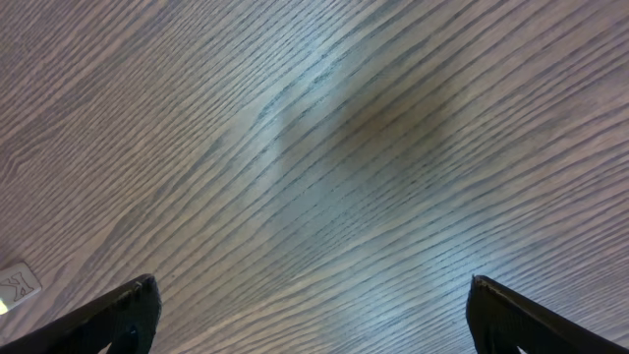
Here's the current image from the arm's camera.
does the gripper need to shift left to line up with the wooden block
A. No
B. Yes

B

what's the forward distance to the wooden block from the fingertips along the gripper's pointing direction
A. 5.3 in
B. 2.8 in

A

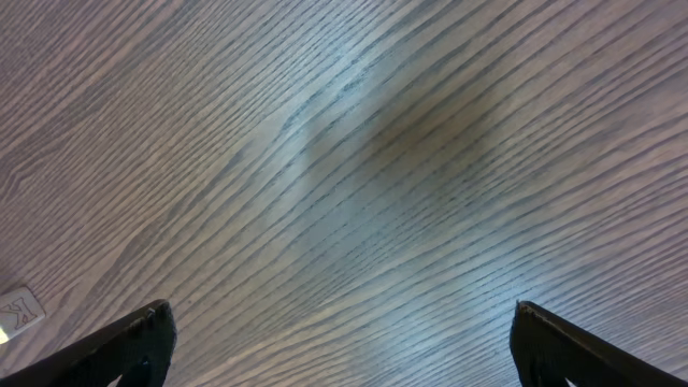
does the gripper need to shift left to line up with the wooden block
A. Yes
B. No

A

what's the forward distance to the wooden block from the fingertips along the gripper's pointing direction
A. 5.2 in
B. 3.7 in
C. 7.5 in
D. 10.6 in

A

